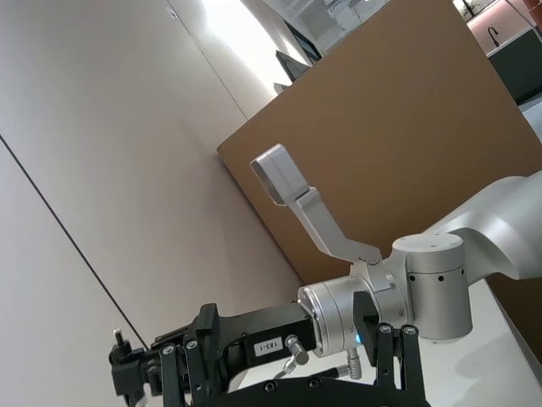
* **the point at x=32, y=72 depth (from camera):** 603mm
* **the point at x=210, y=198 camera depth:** 880mm
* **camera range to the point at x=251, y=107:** 1288mm
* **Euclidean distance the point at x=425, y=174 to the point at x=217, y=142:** 577mm
